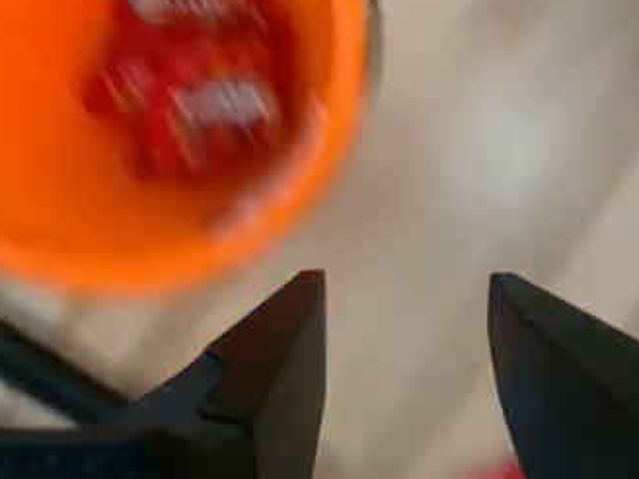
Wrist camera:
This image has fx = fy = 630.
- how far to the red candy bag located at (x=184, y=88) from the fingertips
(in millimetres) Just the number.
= 201
